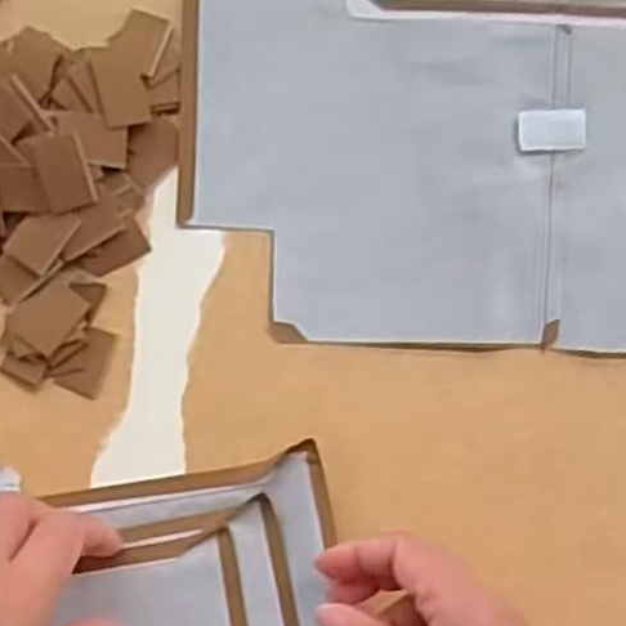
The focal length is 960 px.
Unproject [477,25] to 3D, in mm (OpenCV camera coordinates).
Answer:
(78, -135, 484)

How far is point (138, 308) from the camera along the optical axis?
46.8 cm

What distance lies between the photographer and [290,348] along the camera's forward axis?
0.468 meters

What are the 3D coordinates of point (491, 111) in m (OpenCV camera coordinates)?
(0.085, -0.094, 0.478)

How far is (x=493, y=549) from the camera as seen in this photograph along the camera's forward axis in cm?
46.3

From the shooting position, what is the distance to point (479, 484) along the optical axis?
466mm

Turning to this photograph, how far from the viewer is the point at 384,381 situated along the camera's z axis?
0.467m

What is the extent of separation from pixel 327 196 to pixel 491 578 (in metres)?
0.203

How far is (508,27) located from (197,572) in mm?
299

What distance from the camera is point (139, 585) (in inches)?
17.41

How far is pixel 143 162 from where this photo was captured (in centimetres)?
47.3

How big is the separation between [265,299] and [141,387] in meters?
0.074

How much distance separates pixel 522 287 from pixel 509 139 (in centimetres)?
7.1

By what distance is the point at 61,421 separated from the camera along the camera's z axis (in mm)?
460

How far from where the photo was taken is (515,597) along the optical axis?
458mm

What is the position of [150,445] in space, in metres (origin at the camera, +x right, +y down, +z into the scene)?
(-0.079, 0.064, 0.462)

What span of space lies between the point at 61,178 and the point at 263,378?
0.129 metres

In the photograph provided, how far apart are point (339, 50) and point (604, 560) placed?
0.277m
